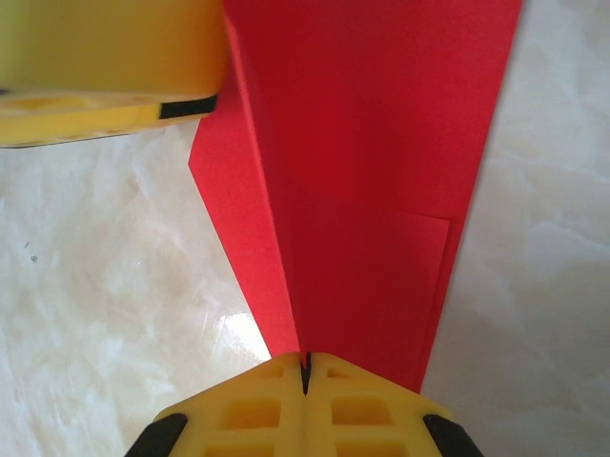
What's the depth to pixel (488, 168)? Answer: Depth: 0.096 metres.
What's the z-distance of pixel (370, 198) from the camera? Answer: The depth is 0.108 metres.
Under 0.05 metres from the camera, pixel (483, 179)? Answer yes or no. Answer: No
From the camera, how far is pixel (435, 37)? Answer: It's about 0.100 metres away.
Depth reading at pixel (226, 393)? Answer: It's roughly 0.071 metres from the lens.
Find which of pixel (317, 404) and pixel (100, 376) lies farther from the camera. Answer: That's pixel (100, 376).
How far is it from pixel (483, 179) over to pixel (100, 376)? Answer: Roughly 0.161 metres in a straight line.
